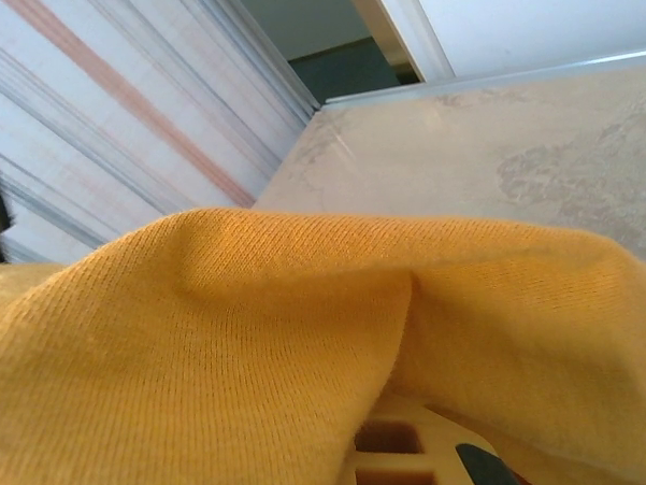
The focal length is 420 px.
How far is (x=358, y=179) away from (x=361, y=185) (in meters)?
0.019

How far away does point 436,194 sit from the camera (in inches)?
21.12

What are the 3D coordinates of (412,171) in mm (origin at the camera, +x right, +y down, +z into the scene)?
(124, -99, 589)

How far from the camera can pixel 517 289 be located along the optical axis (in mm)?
81

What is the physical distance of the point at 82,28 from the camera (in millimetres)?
638

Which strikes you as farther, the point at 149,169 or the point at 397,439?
the point at 149,169

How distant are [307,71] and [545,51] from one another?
274.3 cm

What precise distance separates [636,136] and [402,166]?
0.273 metres

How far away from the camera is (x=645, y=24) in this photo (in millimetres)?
522

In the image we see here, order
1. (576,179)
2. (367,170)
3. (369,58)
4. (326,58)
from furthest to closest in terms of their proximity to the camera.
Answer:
(326,58) → (369,58) → (367,170) → (576,179)

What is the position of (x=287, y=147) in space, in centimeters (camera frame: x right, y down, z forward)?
(-7.6, -20.4, 91.2)

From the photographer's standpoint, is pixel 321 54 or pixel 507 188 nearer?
pixel 507 188

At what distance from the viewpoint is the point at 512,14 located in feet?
1.967

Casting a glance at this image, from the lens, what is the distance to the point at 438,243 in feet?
0.228

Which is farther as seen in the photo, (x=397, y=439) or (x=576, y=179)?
(x=576, y=179)

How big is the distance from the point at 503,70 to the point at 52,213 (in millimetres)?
728

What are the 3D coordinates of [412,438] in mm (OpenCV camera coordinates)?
(15, 33, 71)

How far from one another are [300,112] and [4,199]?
2.676ft

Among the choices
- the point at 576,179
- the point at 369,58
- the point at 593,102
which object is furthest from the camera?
the point at 369,58

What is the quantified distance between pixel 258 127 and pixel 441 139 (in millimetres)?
409

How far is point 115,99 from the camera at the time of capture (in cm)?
68.2

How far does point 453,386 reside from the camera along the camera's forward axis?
0.310ft

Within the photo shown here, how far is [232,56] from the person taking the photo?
2.622ft
